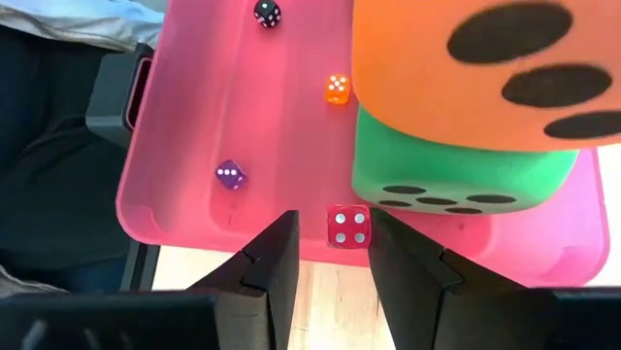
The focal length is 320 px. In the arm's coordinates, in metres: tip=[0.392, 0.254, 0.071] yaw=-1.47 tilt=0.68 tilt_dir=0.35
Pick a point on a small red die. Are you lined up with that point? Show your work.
Small red die: pixel (347, 217)
Where the gripper would land if lowered vertically: (339, 227)
Gap right in the picture ≈ 0.003 m
Gap up in the picture ≈ 0.003 m
Picture right, in the arm's axes = (cos(yaw), sin(yaw)) = (cos(-1.47), sin(-1.47)) = (0.101, -0.995)
Picture up, in the arm's axes = (-sin(yaw), cos(yaw)) = (0.995, 0.101)
Move = gap right × picture right + gap up × picture up = 0.003 × (0.101, -0.995) + 0.003 × (0.995, 0.101) = (0.003, -0.003) m
Goal = tip + move = (0.392, 0.254) + (0.003, -0.003) = (0.395, 0.251) m
Distance to move = √(0.003² + (-0.003)²) = 0.004 m
Lined up (within 0.02 m)? 0.004 < 0.02, so yes
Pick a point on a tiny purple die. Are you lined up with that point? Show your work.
Tiny purple die: pixel (229, 174)
Where the gripper would land if lowered vertically: (339, 227)
Gap right in the picture ≈ -0.070 m
Gap up in the picture ≈ 0.040 m
Picture right, in the arm's axes = (cos(yaw), sin(yaw)) = (cos(-1.47), sin(-1.47)) = (0.101, -0.995)
Picture up, in the arm's axes = (-sin(yaw), cos(yaw)) = (0.995, 0.101)
Move = gap right × picture right + gap up × picture up = -0.070 × (0.101, -0.995) + 0.040 × (0.995, 0.101) = (0.033, 0.074) m
Goal = tip + move = (0.392, 0.254) + (0.033, 0.074) = (0.425, 0.328) m
Distance to move = √(0.033² + 0.074²) = 0.081 m
Lined up (within 0.02 m)? 0.081 ≥ 0.02, so no
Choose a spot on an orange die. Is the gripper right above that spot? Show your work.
Orange die: pixel (340, 83)
Where the gripper would land if lowered vertically: (339, 227)
Gap right in the picture ≈ -0.003 m
Gap up in the picture ≈ 0.097 m
Picture right, in the arm's axes = (cos(yaw), sin(yaw)) = (cos(-1.47), sin(-1.47)) = (0.101, -0.995)
Picture up, in the arm's axes = (-sin(yaw), cos(yaw)) = (0.995, 0.101)
Move = gap right × picture right + gap up × picture up = -0.003 × (0.101, -0.995) + 0.097 × (0.995, 0.101) = (0.096, 0.013) m
Goal = tip + move = (0.392, 0.254) + (0.096, 0.013) = (0.488, 0.267) m
Distance to move = √(0.096² + 0.013²) = 0.097 m
Lined up (within 0.02 m)? 0.097 ≥ 0.02, so no
